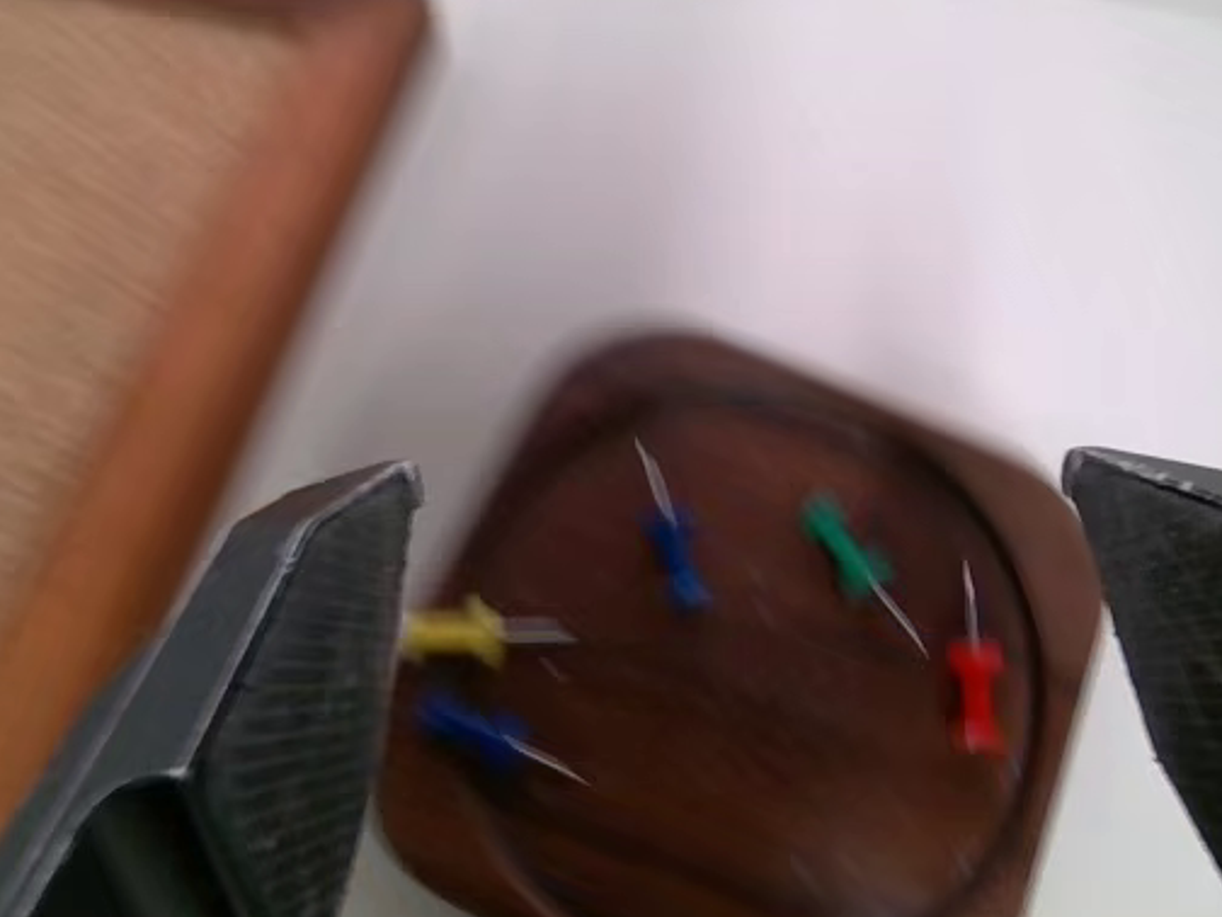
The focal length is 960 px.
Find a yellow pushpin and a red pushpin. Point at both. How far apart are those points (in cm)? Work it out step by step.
Yellow pushpin: pixel (471, 631), depth ≈ 14.5 cm
Red pushpin: pixel (978, 663), depth ≈ 14.4 cm
Difference across the image ≈ 7.7 cm
Depth difference = 14.5 - 14.4 = 0.1 cm
Straight-line distance = √(difference across the image² + depth difference²) = √(7.7² + 0.1²) = 7.7 cm
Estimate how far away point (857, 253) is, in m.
0.188
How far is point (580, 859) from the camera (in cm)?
13.4
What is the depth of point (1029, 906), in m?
0.136
